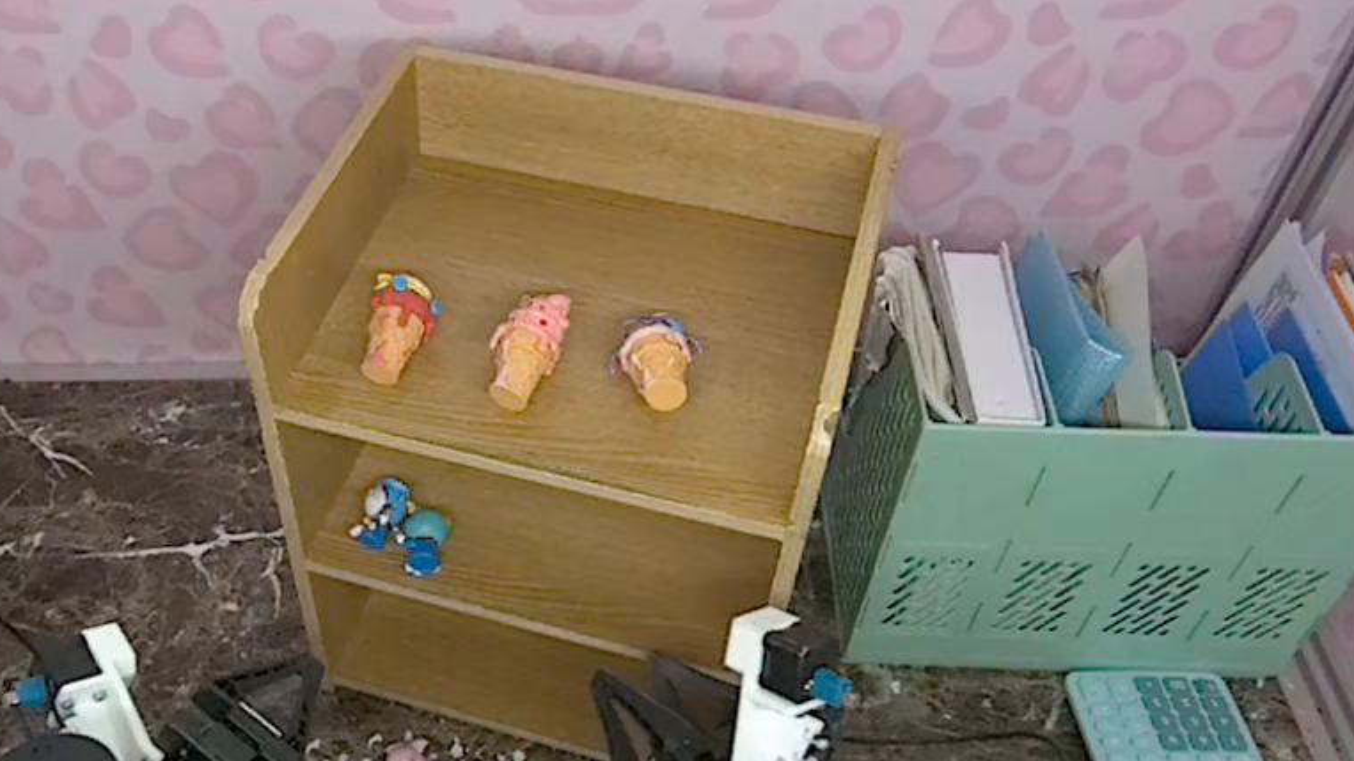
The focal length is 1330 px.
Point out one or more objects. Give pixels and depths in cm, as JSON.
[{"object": "pink ice cream cone toy", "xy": [522, 346], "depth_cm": 75.7}, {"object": "blue pink pig figure", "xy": [407, 760], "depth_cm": 95.5}, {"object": "sprinkled ice cream cone toy", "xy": [405, 313], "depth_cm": 77.2}, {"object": "small blue figure toy", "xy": [385, 504], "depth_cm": 88.4}, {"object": "papers and folders", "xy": [1012, 332], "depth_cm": 88.1}, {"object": "mint green calculator", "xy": [1180, 749], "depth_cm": 96.1}]
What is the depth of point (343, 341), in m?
0.808
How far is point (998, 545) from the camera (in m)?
0.910
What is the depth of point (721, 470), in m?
0.736
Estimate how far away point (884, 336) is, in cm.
90.9
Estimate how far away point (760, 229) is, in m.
0.865
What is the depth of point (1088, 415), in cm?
90.3
